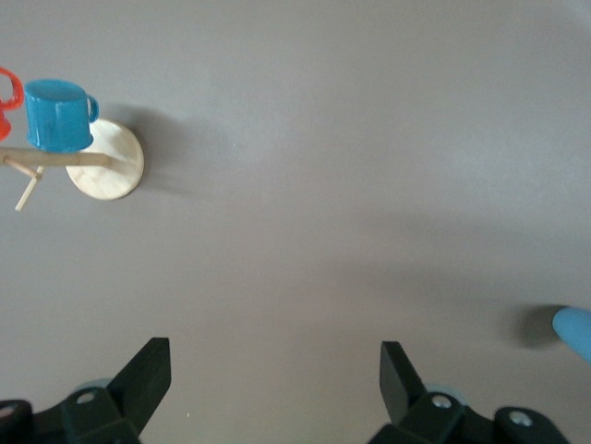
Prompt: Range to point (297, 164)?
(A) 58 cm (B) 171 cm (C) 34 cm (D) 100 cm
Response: (A) 58 cm

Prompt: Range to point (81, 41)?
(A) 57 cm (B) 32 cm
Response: (A) 57 cm

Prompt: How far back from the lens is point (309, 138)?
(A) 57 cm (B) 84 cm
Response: (A) 57 cm

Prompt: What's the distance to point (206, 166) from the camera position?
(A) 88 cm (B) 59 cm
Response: (B) 59 cm

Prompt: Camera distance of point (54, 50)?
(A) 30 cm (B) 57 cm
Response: (B) 57 cm

